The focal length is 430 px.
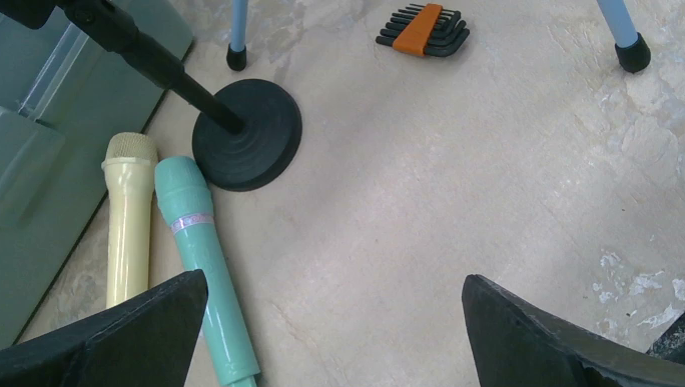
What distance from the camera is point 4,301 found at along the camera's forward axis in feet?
1.296

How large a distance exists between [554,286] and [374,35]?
0.872 ft

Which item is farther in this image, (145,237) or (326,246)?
(145,237)

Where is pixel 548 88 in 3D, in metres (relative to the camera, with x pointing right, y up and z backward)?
(0.162, 0.083, -0.337)

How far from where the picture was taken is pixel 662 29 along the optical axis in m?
0.323

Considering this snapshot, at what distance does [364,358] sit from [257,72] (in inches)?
11.33

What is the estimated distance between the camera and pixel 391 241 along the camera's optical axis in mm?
343

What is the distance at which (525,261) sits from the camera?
0.307 metres

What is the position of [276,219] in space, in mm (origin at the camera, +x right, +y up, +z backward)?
(-57, -23, -381)

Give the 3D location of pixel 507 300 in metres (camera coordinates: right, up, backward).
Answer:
(0.043, -0.028, -0.109)

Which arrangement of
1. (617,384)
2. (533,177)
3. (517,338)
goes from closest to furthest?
(617,384) → (517,338) → (533,177)

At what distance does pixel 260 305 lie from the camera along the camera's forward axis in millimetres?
363

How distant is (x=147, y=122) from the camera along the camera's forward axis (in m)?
0.462

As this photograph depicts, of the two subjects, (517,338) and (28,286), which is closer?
(517,338)

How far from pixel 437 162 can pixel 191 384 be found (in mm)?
278

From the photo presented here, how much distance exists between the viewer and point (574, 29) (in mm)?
344

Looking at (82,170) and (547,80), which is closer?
(547,80)

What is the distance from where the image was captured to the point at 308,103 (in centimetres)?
40.5

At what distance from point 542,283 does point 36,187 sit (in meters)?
0.413

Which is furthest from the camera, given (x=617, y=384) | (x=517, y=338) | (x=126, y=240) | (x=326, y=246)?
(x=126, y=240)

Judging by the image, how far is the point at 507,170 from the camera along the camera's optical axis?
1.082 feet

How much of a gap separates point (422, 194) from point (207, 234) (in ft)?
0.598

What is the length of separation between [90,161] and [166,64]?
171 millimetres
